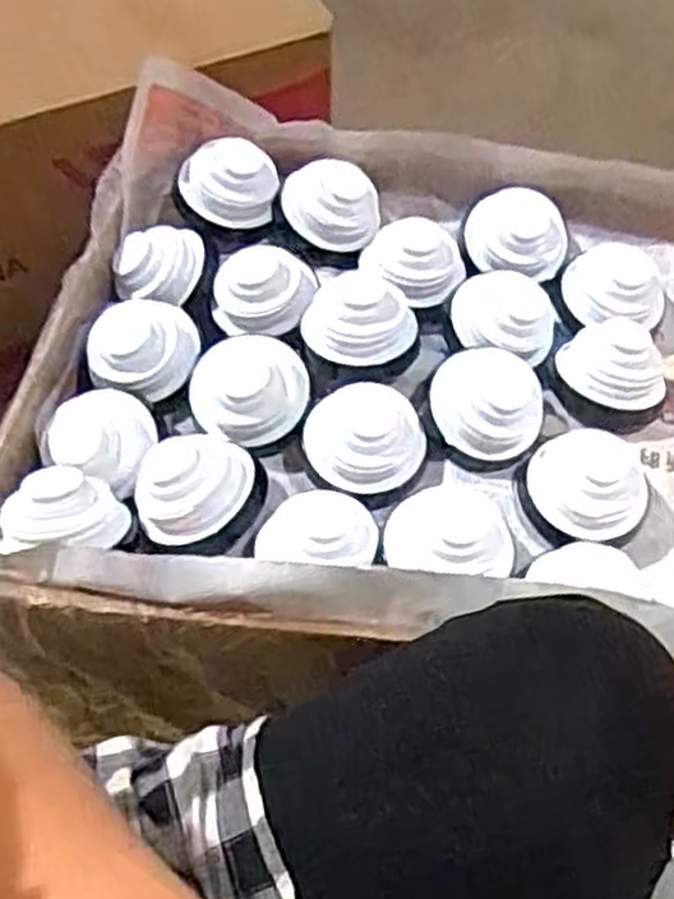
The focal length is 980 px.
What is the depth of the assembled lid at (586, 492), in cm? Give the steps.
Endpoints: (522, 487), (649, 487)
Actual size ~ 8.5 cm
Size in pixels = 649 - 522 = 127 px
Depth = focal length * actual size / size in pixels = 980 * 8.5 / 127 = 65.6 cm
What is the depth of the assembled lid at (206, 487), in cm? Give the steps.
Endpoints: (134, 490), (263, 490)
Actual size ~ 8.4 cm
Size in pixels = 263 - 134 = 129 px
Depth = focal length * actual size / size in pixels = 980 * 8.4 / 129 = 63.8 cm
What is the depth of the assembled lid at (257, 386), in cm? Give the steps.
Endpoints: (188, 392), (311, 392)
Actual size ~ 8.5 cm
Size in pixels = 311 - 188 = 123 px
Depth = focal length * actual size / size in pixels = 980 * 8.5 / 123 = 67.7 cm
